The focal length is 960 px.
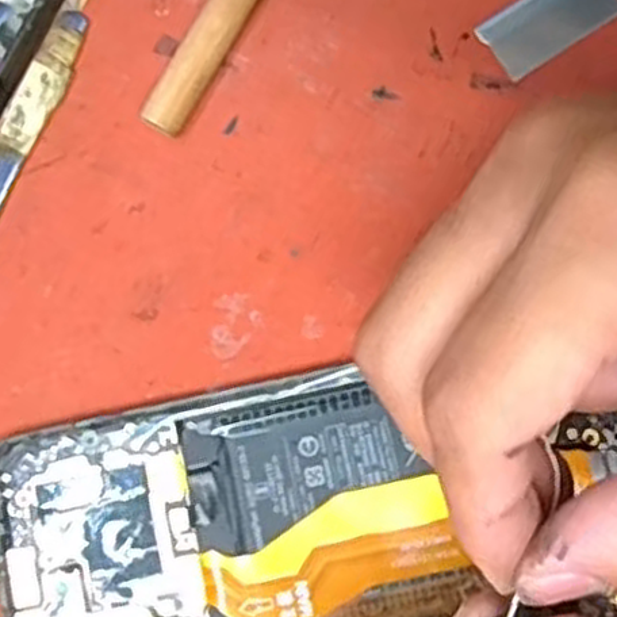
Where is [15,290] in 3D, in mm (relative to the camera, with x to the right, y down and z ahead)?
(-78, -5, 259)

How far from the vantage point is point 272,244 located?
0.256m

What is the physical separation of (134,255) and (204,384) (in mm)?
40

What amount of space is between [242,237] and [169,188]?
24 millimetres

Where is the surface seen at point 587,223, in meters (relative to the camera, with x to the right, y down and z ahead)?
(0.044, -0.013, 0.149)

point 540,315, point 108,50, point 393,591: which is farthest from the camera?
point 108,50

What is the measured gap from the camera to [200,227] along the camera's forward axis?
257mm

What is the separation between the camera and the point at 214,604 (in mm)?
241

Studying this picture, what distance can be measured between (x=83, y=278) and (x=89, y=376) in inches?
1.03

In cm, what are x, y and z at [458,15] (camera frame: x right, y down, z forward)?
(4.1, -8.0, 25.8)

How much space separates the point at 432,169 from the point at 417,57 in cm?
3.2

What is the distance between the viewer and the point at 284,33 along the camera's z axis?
0.259 m

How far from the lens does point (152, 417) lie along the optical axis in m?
0.248

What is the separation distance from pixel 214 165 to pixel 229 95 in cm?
2.0

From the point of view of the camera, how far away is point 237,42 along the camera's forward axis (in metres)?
0.261

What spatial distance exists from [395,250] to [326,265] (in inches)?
0.73

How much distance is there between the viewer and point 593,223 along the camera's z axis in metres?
0.148

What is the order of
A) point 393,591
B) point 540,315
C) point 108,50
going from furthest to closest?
point 108,50, point 393,591, point 540,315

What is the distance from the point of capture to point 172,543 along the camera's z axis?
0.802ft

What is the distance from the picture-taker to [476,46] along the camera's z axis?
25.6 centimetres

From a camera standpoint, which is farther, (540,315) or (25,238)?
(25,238)

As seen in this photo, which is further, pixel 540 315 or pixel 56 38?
pixel 56 38

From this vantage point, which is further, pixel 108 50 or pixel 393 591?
pixel 108 50
